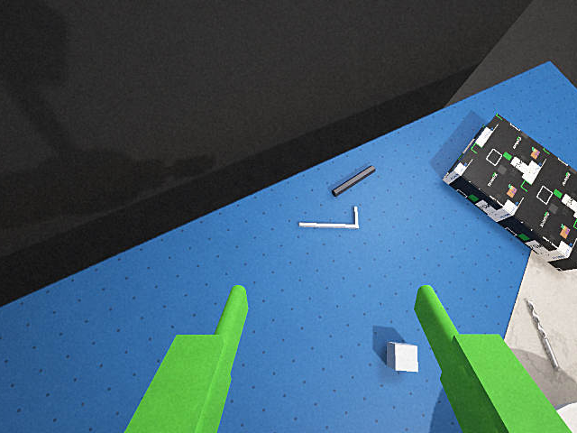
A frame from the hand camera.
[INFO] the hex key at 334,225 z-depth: 31.0 centimeters
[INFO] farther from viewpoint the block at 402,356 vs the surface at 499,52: the surface at 499,52
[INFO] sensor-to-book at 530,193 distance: 31.1 centimeters
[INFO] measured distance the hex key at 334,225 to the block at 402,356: 14.7 centimeters
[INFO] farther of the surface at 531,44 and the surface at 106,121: the surface at 531,44
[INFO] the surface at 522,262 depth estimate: 31.0 centimeters
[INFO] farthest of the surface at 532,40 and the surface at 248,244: the surface at 532,40
